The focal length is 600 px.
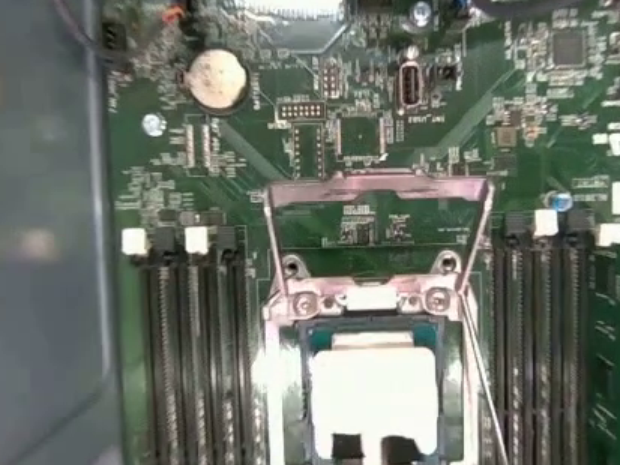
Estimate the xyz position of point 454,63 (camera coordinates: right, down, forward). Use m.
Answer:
(0.051, -0.059, 0.206)

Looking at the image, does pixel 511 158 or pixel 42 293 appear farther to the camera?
pixel 511 158

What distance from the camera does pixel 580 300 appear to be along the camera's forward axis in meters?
0.207

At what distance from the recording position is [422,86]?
207 mm

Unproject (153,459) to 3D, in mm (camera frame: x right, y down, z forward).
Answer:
(-57, 83, 220)

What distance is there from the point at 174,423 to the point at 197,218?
75 mm

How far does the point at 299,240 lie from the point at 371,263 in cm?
2.7

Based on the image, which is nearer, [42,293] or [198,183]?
[42,293]

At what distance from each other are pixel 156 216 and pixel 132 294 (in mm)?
29

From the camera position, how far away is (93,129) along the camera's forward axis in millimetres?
209

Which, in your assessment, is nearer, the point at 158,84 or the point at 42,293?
the point at 42,293

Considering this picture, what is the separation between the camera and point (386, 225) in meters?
0.212

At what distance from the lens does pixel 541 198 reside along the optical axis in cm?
21.0

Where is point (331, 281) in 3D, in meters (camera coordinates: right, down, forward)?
(0.008, 0.017, 0.210)

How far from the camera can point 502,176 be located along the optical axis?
0.686 feet

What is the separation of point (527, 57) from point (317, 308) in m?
0.116

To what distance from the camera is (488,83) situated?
20.7cm

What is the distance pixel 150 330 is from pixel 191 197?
5.0cm

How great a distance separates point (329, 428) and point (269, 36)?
0.139 meters

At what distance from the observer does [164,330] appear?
21.6 cm

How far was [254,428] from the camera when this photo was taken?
21.8cm
